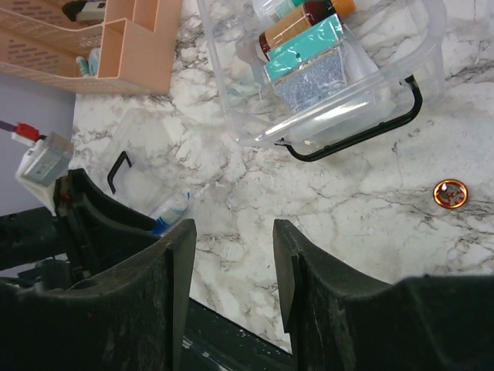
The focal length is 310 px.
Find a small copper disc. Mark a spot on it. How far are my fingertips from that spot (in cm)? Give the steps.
Where the fingertips would meet: at (234, 224), depth ~ 14.9 cm
Small copper disc: at (450, 192), depth ~ 25.7 cm
Ahead = object depth - fingertip depth = 25.7 - 14.9 = 10.8 cm
Right of the fingertips ~ 17.9 cm
Down from the fingertips ~ -1.3 cm
Distance = sqrt(ahead**2 + right**2 + down**2) = sqrt(10.8**2 + 17.9**2 + (-1.3)**2) = 20.9 cm
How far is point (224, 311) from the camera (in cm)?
41.3
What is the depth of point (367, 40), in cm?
30.8
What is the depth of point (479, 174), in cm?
25.1
